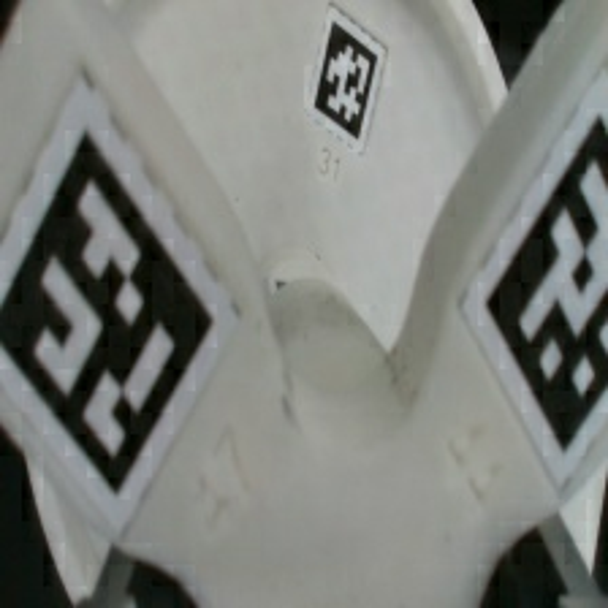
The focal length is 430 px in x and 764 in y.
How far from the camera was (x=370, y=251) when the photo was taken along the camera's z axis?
0.14 metres

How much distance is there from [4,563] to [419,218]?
0.18 meters

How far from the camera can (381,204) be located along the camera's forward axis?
5.65 inches

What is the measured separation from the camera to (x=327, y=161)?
5.53 inches

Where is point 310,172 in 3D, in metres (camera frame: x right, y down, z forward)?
(0.001, -0.023, 0.140)

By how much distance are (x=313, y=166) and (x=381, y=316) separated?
37 millimetres

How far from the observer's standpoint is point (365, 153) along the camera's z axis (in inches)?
5.59

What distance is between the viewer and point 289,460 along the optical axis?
0.05 meters

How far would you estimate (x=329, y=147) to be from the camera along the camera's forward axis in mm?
140

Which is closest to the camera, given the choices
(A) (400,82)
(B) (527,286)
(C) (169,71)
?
(B) (527,286)

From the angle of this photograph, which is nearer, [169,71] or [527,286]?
[527,286]

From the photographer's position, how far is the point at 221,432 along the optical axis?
50mm

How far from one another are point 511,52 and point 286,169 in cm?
11.3

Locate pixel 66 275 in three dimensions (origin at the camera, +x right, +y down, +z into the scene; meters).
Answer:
(-0.025, -0.001, 0.044)

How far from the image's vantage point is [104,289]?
44mm

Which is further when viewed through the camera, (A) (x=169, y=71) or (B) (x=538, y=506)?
(A) (x=169, y=71)

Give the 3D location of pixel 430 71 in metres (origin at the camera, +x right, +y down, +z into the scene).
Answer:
(0.046, -0.048, 0.161)

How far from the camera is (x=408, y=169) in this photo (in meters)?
0.14

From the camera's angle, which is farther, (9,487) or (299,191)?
(9,487)

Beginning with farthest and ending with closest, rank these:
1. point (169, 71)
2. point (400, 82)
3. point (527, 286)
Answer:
point (400, 82)
point (169, 71)
point (527, 286)

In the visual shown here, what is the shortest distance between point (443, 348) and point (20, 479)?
0.19 metres

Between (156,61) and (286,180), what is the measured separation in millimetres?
45
